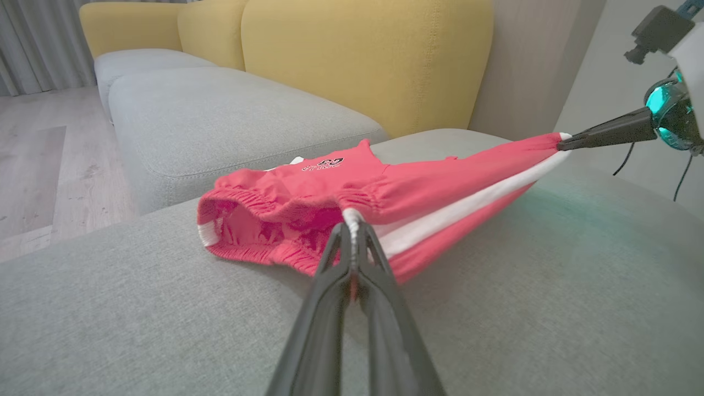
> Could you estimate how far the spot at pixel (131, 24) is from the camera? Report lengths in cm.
Roughly 181.2 cm from the viewpoint.
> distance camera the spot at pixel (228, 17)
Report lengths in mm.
Around 1304 mm.
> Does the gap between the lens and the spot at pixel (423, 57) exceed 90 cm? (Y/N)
N
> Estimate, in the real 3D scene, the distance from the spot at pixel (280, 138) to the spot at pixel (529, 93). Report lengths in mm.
roughly 707 mm
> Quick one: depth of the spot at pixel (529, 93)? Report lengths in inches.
Depth: 29.5 in.
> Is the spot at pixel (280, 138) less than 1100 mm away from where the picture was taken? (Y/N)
Y
